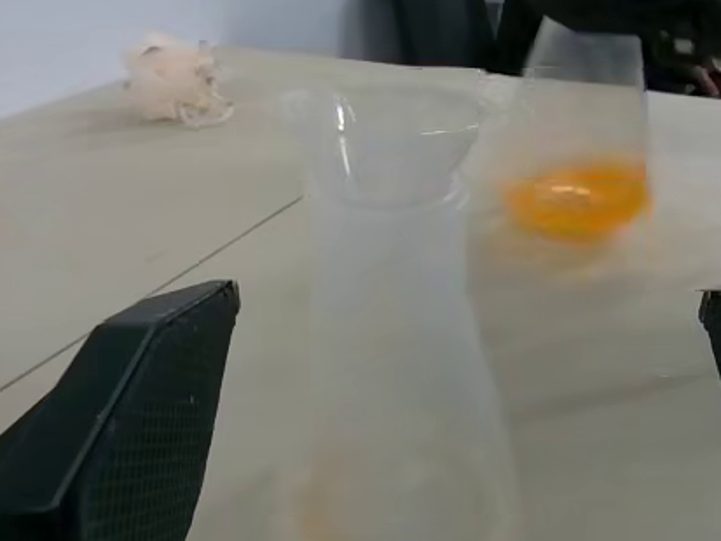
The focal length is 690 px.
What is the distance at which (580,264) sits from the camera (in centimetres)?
37.4

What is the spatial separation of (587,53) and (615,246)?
4.77 inches

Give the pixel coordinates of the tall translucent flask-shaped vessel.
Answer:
[397, 370]

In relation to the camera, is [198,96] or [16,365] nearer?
[16,365]

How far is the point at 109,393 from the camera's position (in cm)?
6.7

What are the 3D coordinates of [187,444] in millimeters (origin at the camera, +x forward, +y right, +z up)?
(81, -20, -20)

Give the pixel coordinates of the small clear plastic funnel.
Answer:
(386, 142)

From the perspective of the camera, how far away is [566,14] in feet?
0.997

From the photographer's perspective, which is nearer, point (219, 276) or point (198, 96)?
point (219, 276)

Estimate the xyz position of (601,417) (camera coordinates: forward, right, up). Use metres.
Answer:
(0.262, 0.094, -0.058)

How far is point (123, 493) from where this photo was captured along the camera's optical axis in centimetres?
6.6

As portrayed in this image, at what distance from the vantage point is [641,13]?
0.952 feet

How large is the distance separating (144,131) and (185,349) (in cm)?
58.5

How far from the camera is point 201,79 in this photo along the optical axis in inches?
25.43

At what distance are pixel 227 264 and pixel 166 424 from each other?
0.326 metres

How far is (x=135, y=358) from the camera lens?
72 mm

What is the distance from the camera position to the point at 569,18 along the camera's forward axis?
1.001 ft

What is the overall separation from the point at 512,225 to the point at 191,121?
0.352m
